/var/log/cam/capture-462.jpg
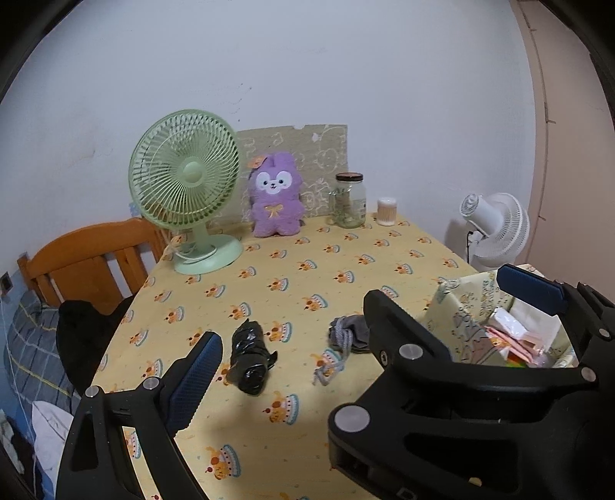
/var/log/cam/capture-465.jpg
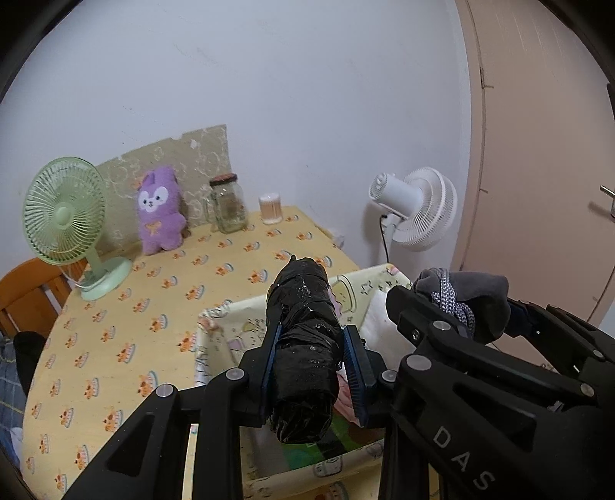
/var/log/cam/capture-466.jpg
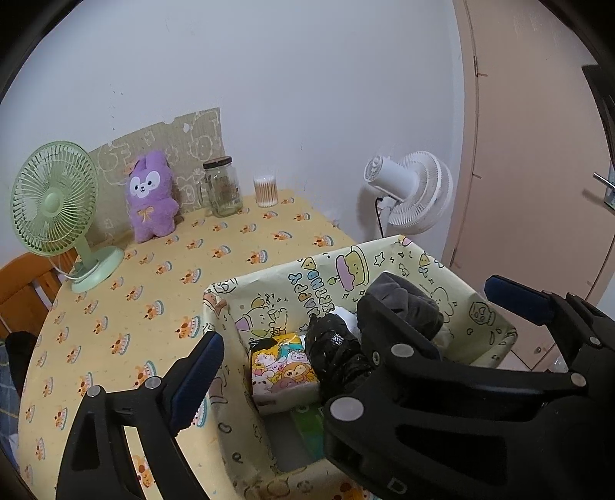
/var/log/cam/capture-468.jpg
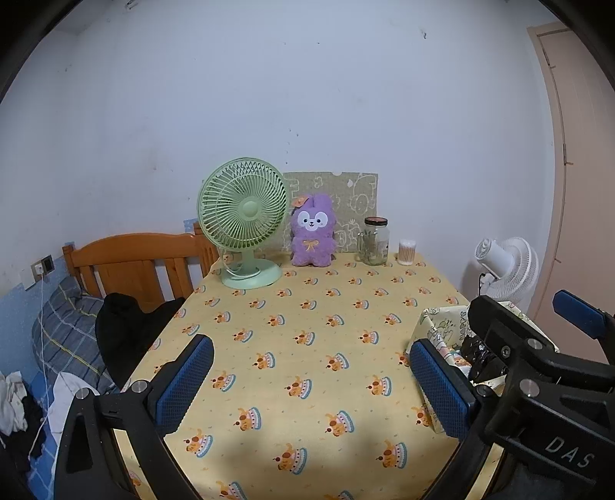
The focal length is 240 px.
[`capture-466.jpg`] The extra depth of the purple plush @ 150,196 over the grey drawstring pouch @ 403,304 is 0.314 m.
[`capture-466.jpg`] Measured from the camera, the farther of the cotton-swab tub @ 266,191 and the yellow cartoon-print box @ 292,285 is the cotton-swab tub.
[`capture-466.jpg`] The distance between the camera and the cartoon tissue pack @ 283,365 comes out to 0.174 m.
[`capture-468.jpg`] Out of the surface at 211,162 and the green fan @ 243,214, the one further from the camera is the surface at 211,162.
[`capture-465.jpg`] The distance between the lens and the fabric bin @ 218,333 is 0.195 m.
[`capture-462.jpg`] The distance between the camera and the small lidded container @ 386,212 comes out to 0.611 m.
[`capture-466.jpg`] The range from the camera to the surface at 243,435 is 0.096 m.
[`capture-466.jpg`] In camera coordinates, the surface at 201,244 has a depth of 0.445 m.
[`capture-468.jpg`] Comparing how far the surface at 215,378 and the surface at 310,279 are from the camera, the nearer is the surface at 215,378.
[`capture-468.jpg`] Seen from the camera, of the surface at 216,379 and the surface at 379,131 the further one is the surface at 379,131.
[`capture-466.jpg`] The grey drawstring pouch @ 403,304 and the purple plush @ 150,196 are 0.567 m apart.
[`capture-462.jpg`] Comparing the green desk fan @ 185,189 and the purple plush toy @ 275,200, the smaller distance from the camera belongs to the green desk fan.
